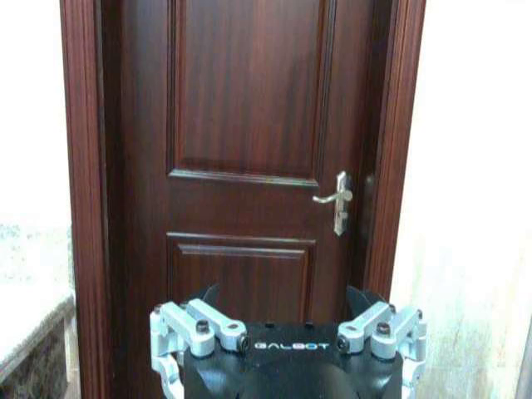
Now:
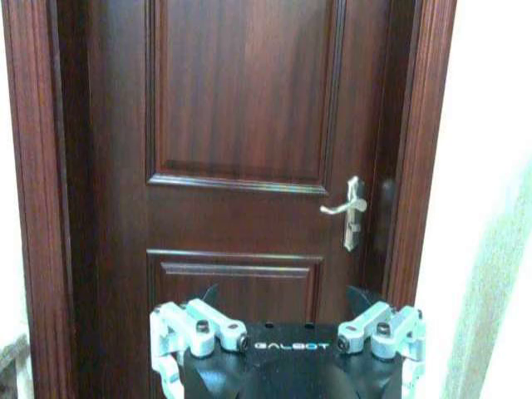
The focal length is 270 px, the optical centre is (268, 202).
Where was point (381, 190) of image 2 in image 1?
[365, 183]
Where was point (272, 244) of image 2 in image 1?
[272, 229]
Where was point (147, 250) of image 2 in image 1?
[167, 233]
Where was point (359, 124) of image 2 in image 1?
[346, 127]
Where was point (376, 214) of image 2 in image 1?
[361, 203]
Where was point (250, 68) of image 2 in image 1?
[254, 80]
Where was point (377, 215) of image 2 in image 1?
[362, 204]
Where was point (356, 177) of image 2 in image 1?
[344, 171]
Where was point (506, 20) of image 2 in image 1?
[466, 41]
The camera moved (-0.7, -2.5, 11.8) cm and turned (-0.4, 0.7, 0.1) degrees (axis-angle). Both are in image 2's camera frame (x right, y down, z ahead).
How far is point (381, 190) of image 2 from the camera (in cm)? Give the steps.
Match in image 1: (365, 183)
Lens distortion: small
Without the rotation = (365, 183) rotated by (0.4, -0.7, -0.1) degrees = (361, 181)
Disparity in x = 361 - 381 = -20 px
Pixels from centre = 361 - 268 = 93 px
Depth = (focal length × move right - pixels from centre × move ahead) / disparity = (270 × (-0.7) - 93 × 11.8) / (-20) = (-189 - 1097.4) / (-20) = -1286.4 / (-20) = 64.3 cm
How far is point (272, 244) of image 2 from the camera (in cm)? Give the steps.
Match in image 1: (272, 229)
Lens distortion: small, but non-square pixels can throw off triangulation
Depth ≈ 67.0 cm
